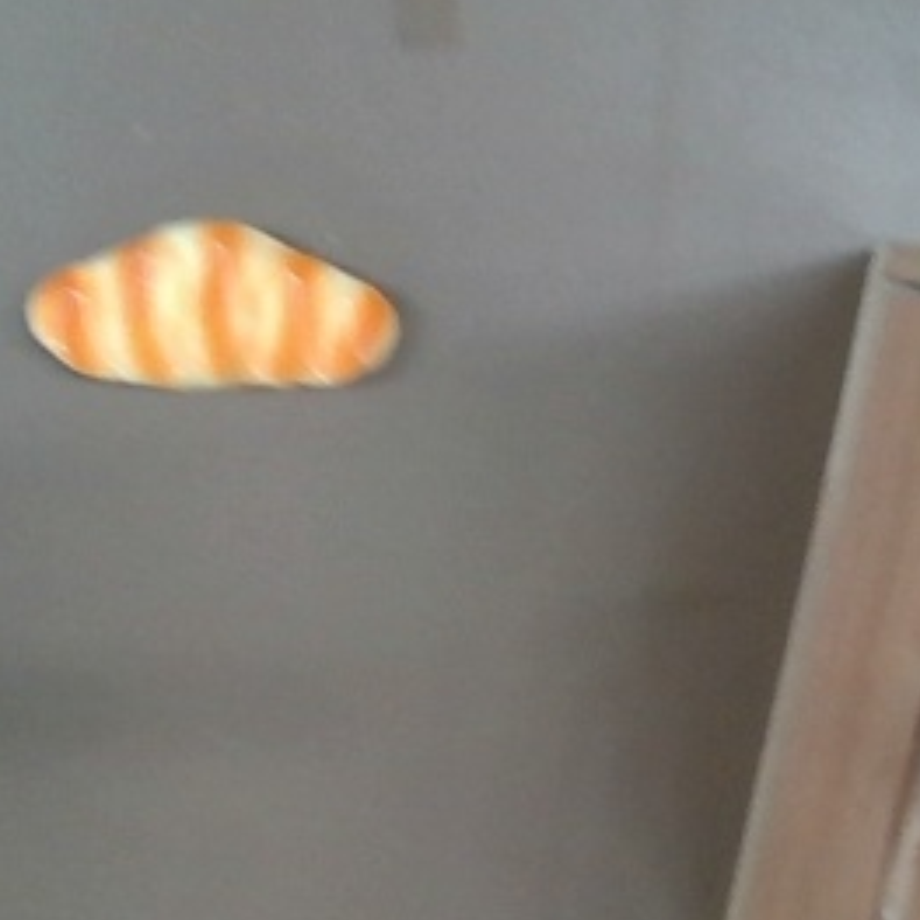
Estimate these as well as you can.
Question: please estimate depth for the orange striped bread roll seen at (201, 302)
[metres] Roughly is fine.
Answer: 0.50 metres

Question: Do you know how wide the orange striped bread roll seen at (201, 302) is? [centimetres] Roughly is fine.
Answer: 6 centimetres

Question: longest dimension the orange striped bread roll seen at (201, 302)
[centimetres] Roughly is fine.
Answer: 13 centimetres

